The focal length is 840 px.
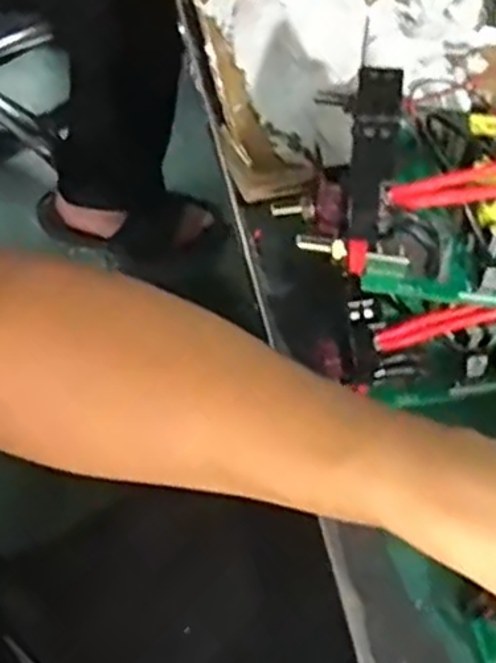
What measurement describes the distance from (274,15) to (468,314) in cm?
26.0

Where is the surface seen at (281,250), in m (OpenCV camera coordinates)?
(0.019, -0.047, 0.475)

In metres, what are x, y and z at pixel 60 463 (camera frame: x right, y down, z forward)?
(-0.072, 0.049, 0.336)

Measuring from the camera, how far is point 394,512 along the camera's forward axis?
303 millimetres

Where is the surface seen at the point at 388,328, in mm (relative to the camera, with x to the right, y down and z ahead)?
(68, -2, 402)

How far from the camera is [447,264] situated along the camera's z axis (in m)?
0.393

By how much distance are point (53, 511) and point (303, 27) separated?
0.395m

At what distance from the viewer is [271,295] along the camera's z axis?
1.558 ft

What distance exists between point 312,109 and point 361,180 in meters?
0.157

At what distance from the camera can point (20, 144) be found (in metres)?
1.342

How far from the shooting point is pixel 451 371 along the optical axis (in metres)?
0.432

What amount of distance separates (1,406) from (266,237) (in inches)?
8.17

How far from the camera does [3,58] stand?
1.309m

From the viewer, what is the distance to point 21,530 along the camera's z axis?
2.125 ft

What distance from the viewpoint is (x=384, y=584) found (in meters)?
0.414

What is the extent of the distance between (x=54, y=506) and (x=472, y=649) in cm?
35.8

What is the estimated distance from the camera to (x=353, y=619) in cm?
40.8

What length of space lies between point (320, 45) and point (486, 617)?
1.148 ft
